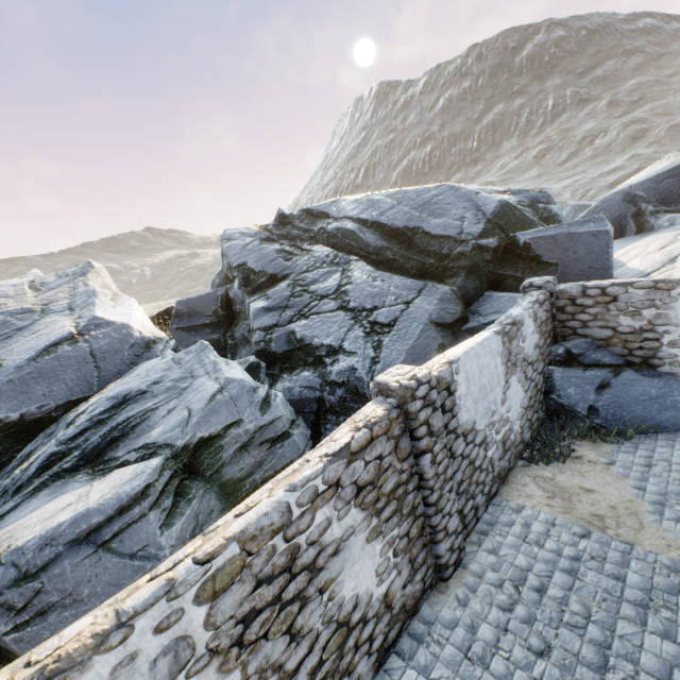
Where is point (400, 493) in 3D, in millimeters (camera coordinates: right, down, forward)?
(786, 2011, 4453)

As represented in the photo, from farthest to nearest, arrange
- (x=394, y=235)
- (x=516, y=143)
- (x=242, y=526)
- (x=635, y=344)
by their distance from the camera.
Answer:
(x=516, y=143) > (x=394, y=235) > (x=635, y=344) > (x=242, y=526)

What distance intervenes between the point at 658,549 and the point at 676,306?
4883mm

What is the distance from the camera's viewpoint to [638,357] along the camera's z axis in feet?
25.2

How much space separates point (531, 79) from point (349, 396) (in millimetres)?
87717

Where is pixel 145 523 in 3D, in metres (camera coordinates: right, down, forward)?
(-3.03, 2.85, 5.29)

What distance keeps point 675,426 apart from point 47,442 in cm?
1389

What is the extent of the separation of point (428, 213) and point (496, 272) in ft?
11.4

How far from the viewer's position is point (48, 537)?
4.96 metres

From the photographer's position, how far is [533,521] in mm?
5762

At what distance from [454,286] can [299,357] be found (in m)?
5.31

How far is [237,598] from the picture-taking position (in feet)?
9.69

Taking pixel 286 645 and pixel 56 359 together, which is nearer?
pixel 286 645

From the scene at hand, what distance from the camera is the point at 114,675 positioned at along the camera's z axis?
2.35m

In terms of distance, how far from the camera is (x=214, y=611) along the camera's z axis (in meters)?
2.81

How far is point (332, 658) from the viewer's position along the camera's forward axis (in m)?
3.72

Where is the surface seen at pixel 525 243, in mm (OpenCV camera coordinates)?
(5645, -2928, 10352)

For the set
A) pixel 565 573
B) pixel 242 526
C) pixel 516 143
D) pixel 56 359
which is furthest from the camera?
pixel 516 143

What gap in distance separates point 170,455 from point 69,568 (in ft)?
6.31

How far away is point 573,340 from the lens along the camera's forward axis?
8367 millimetres

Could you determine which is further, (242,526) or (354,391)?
(354,391)

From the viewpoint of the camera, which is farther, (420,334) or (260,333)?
(260,333)

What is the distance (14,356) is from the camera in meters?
9.47
